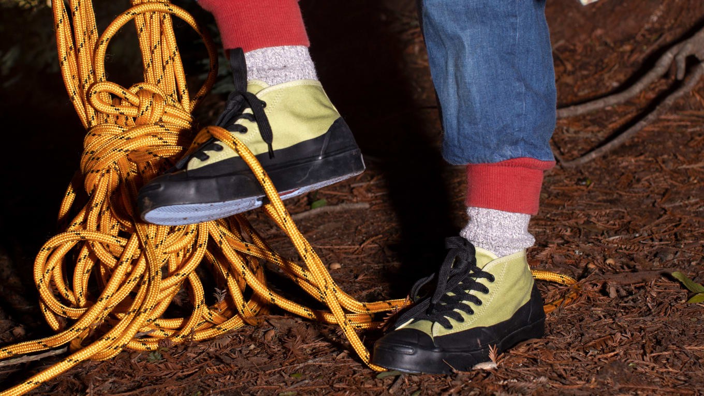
* **the gray wool sock @ (498, 230) camera distance (mm):** 1148
* **distance from camera to the red ribbed sock cuff @ (507, 185) (mm):** 1124
* **estimated 3D distance, the red ribbed sock cuff @ (507, 185) to the green canvas sneaker @ (270, 137) (mm):** 311
